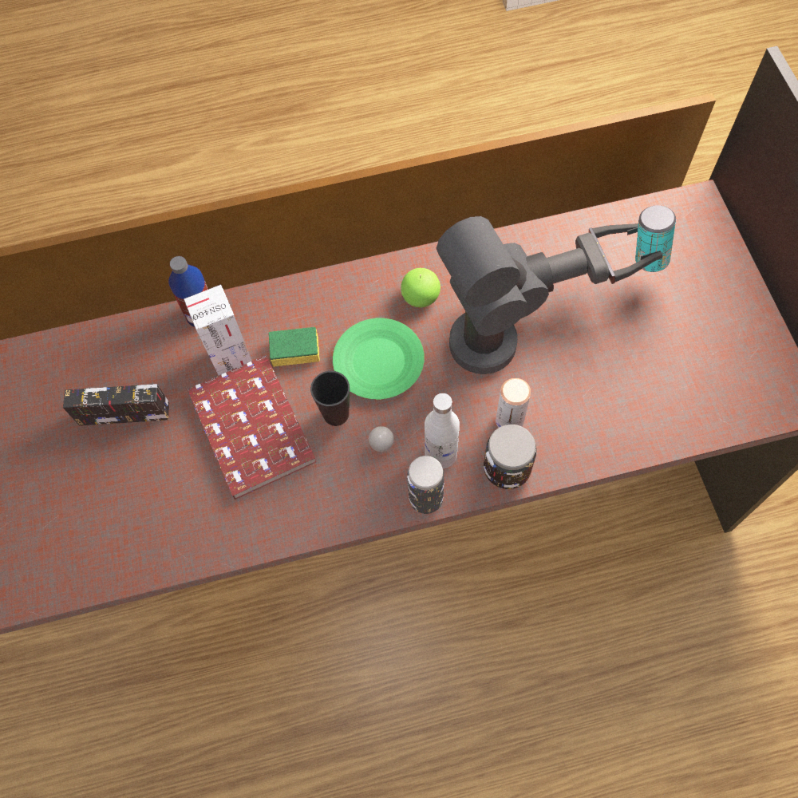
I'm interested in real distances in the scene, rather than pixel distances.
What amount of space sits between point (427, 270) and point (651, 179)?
0.655 metres

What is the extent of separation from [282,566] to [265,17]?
77.40 inches

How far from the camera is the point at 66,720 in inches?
83.66

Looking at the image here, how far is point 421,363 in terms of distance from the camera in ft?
5.593

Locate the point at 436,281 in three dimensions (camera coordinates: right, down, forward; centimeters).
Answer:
(7.3, -23.1, 173.2)

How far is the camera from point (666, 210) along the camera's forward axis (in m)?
1.619

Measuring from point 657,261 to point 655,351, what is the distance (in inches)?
6.90

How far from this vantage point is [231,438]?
1.646 metres

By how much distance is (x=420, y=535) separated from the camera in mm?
2292

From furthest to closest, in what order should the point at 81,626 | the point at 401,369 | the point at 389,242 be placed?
the point at 81,626
the point at 389,242
the point at 401,369

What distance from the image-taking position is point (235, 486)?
160.6 centimetres

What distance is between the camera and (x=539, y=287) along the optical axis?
161.5 centimetres

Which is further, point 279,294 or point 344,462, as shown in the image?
point 279,294

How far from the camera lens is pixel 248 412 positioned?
5.472 feet

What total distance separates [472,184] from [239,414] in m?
0.705

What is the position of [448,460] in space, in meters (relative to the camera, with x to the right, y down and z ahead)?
(0.089, 0.112, 1.599)

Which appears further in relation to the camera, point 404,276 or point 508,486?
point 404,276
